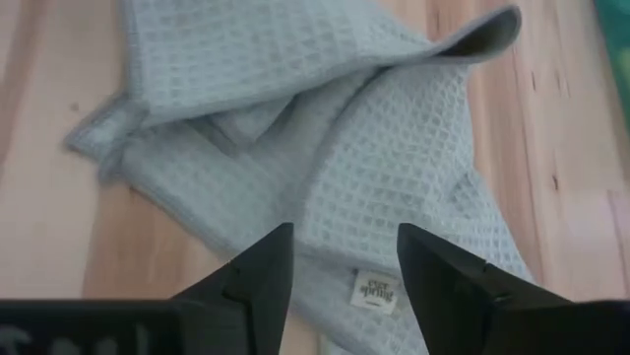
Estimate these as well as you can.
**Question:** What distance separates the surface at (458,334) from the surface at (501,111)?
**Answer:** 20.4 cm

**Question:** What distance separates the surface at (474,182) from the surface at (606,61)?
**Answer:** 21.1 cm

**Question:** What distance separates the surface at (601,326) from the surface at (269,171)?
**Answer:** 14.0 cm

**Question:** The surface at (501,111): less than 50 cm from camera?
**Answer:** yes

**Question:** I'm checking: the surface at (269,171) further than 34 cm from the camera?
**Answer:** no

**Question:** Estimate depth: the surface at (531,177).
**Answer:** 22.2 cm

